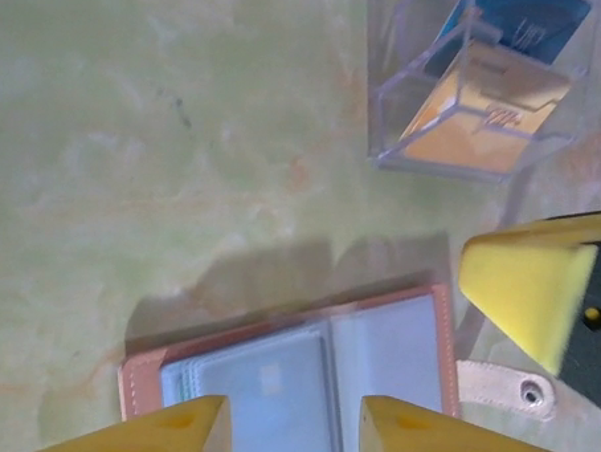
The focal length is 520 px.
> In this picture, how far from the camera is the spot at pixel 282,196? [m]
About 0.205 meters from the camera.
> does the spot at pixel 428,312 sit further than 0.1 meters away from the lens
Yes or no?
yes
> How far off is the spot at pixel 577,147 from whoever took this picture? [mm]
Roughly 365 millimeters from the viewpoint.
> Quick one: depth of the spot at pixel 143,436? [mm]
I'd say 74 millimeters.
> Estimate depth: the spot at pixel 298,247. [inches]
I'd say 8.2 inches.
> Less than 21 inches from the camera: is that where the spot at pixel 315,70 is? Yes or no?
yes
